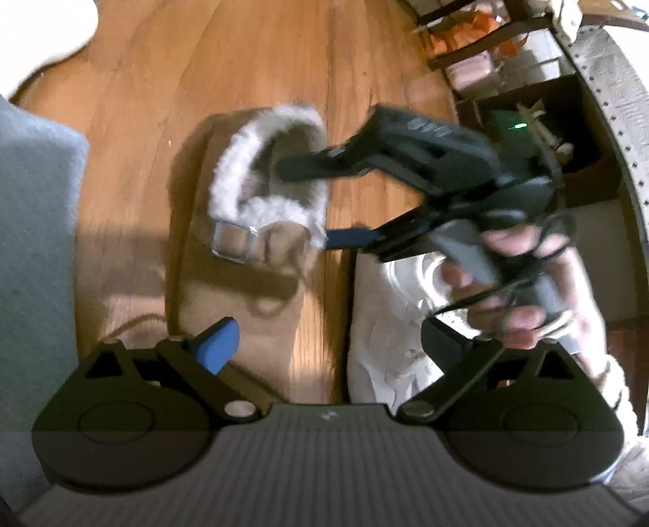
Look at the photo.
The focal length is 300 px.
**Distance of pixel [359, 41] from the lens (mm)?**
Roughly 513mm.

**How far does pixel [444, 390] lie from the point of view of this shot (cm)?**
Roughly 6.7cm.

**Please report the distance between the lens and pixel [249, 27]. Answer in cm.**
Roughly 29.7cm.

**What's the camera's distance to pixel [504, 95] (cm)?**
Roughly 89.8cm.

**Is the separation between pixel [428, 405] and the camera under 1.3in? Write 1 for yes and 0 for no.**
0

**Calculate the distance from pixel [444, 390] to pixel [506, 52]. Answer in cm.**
Roughly 142.2cm.

